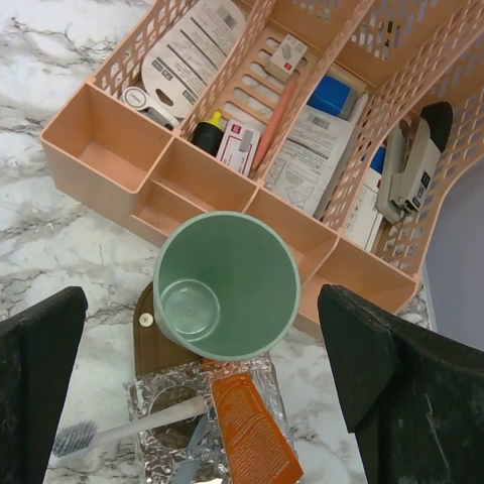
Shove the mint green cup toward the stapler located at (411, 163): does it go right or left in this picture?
right
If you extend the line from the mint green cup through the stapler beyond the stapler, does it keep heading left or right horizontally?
right
